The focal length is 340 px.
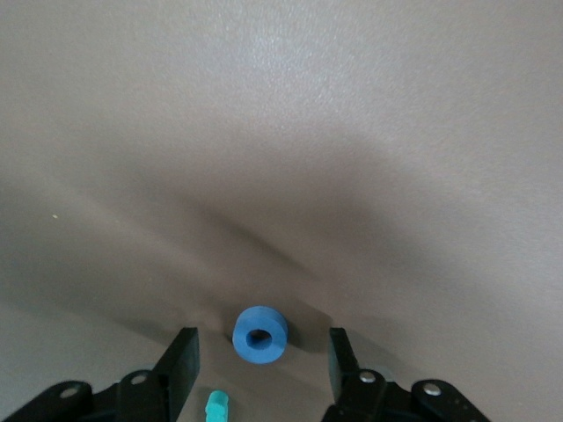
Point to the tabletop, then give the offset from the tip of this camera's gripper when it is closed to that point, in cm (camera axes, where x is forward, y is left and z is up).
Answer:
[281, 132], offset (-2.8, -0.9, 9.5)

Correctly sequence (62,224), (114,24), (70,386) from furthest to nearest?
1. (62,224)
2. (114,24)
3. (70,386)

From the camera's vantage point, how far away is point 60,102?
136mm

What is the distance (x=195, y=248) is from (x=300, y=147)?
6.3cm

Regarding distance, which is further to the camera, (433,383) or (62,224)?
(62,224)

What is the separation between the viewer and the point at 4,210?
0.487ft

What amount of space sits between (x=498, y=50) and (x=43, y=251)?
206mm

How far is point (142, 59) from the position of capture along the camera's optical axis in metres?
0.131

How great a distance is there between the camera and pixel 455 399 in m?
0.099

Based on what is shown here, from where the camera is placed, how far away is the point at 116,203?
0.146 m

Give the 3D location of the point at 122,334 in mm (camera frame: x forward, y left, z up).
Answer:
(162, 77, -57)

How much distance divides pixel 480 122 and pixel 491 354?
0.106m

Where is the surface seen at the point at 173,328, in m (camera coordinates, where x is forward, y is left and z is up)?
(0.160, 0.052, -0.054)

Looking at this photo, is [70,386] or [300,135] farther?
[300,135]

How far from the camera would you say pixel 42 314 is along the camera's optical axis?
161 mm

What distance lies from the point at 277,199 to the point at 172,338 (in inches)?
3.33

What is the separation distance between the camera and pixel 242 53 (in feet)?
0.424

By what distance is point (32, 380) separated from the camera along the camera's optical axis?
0.171m
